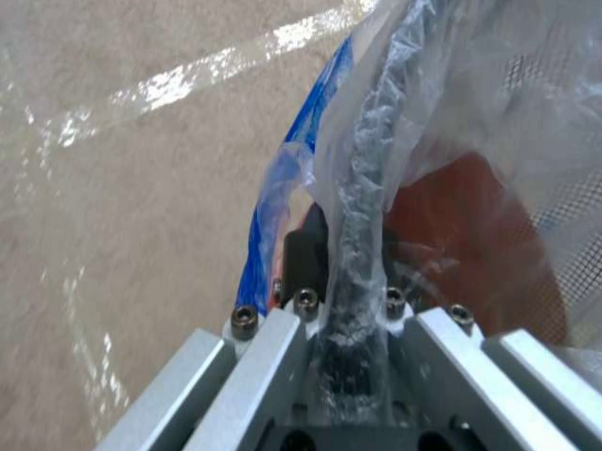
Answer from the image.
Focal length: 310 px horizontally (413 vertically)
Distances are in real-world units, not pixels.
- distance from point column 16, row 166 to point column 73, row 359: 20 centimetres.
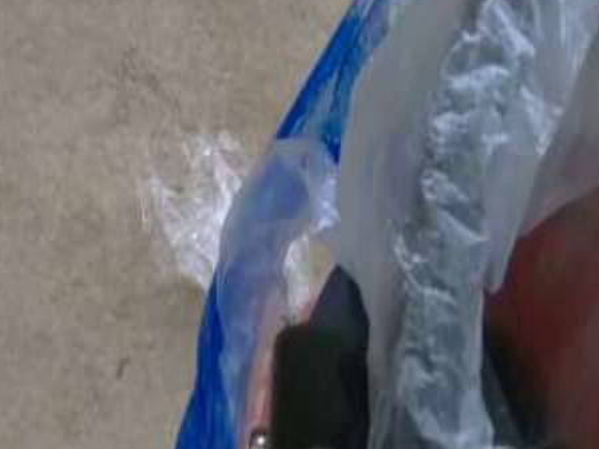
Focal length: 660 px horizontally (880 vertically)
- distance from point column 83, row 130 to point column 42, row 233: 8 centimetres.
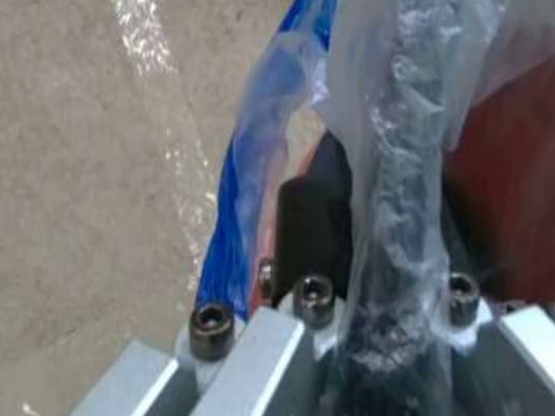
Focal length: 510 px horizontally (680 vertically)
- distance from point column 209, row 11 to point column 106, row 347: 28 centimetres.
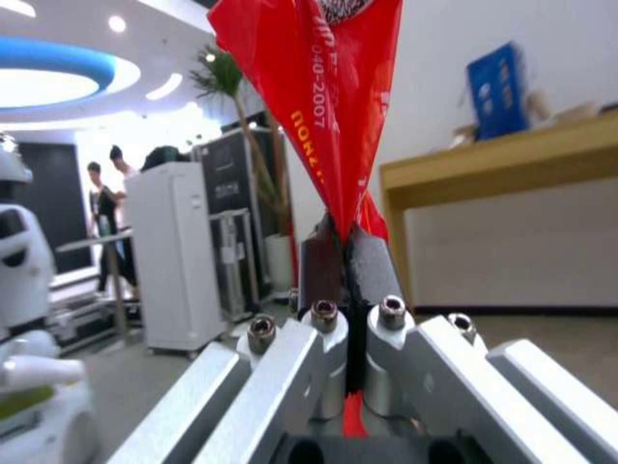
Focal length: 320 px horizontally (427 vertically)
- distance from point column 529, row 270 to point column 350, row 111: 209 centimetres.
